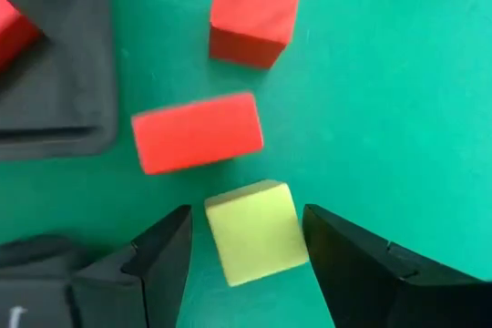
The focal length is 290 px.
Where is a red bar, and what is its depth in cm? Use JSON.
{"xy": [198, 132], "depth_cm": 6.8}
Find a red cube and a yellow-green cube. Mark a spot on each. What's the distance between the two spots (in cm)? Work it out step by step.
Red cube: at (251, 33), depth ≈ 9.9 cm
Yellow-green cube: at (255, 231), depth ≈ 9.8 cm
Gap across the image ≈ 6.7 cm
Depth gap = 9.9 − 9.8 = 0.1 cm
Distance = √(gap across the image² + depth gap²) = √(6.7² + 0.1²) = 6.7 cm
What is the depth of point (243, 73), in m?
0.127
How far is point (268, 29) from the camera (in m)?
0.099
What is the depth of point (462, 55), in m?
0.134
